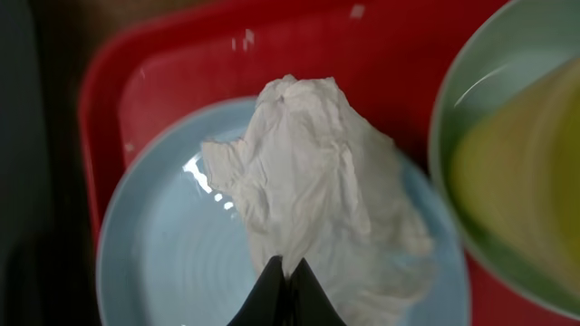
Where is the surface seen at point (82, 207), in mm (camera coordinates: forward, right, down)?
(164, -115, 26)

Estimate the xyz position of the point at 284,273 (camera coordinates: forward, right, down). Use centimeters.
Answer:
(8.8, -0.1, 3.4)

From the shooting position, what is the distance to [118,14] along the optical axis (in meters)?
0.16

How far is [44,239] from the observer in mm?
168

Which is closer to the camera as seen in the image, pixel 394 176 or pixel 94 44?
pixel 394 176

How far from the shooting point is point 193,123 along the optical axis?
13.8cm

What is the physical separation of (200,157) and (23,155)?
0.12 meters

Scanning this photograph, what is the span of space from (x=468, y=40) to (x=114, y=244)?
18.7cm

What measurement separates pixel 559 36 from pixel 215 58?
5.99 inches

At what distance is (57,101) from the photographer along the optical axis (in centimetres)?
16.6

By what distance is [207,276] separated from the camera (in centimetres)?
14.9

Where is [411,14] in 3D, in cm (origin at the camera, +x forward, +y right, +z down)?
(13.3, 5.7, -6.8)

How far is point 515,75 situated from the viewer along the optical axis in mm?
127

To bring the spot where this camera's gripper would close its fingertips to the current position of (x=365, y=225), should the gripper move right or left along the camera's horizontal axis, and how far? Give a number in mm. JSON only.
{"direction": "right", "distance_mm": 31}

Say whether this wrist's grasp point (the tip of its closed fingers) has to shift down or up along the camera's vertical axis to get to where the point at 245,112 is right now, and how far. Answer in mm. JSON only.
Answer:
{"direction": "up", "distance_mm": 57}

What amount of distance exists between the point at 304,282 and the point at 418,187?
7.0 centimetres

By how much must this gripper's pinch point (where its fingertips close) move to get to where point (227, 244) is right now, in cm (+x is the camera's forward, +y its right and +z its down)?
(5.1, -3.0, 0.6)

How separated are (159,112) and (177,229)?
62 mm

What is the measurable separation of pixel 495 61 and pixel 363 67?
2.20 inches

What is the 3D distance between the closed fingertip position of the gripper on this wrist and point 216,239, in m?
0.06

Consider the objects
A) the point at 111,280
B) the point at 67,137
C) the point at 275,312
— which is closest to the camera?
the point at 275,312

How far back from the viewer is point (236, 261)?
14.5 cm

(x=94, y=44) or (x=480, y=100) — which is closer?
(x=480, y=100)

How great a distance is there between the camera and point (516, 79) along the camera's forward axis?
0.416ft

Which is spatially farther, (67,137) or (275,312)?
(67,137)

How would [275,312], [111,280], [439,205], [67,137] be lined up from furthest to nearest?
[67,137] → [111,280] → [439,205] → [275,312]

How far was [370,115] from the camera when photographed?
13.7cm
